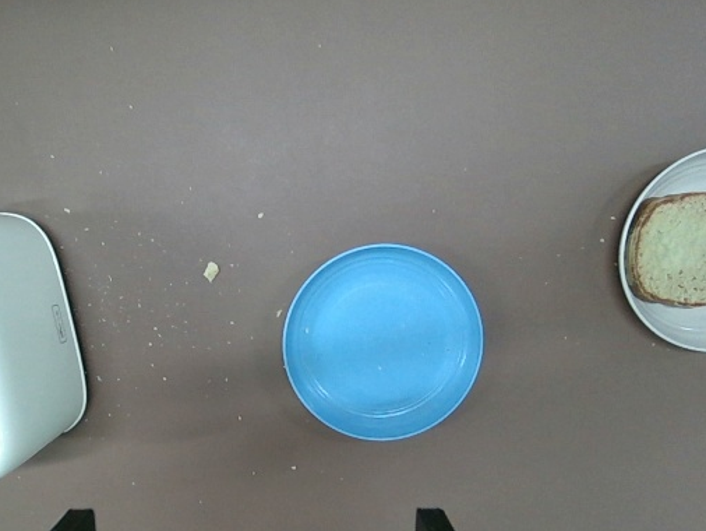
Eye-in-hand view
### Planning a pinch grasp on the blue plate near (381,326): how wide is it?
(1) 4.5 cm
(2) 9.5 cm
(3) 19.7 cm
3

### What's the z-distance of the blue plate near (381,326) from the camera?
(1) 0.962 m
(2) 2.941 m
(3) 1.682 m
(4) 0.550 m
4

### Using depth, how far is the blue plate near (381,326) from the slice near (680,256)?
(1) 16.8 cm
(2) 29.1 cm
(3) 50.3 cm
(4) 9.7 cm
2

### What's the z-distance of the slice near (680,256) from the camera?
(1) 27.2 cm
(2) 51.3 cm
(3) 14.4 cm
2

